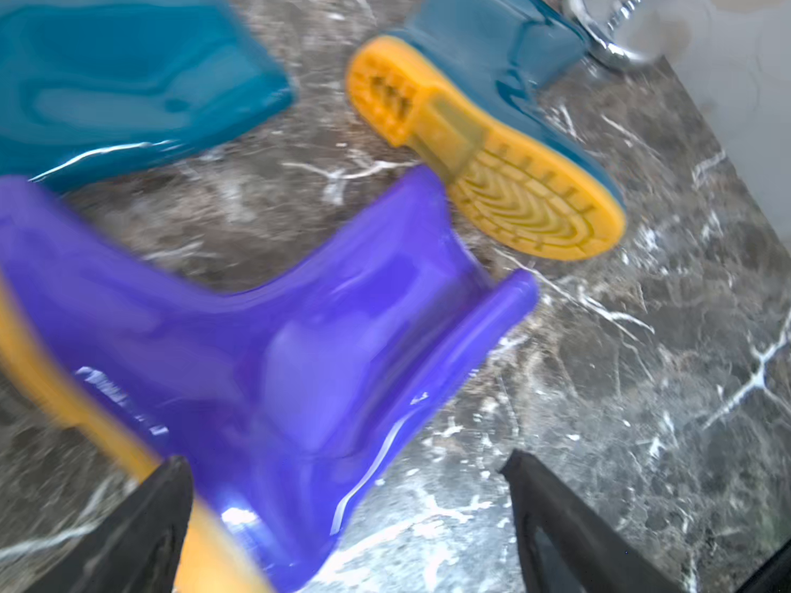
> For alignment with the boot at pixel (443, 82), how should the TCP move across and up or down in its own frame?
right: 74 millimeters, then up: 86 millimeters
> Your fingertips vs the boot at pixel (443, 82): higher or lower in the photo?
lower
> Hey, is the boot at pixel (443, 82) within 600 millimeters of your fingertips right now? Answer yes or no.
yes
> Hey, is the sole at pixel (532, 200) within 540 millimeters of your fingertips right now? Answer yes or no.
yes
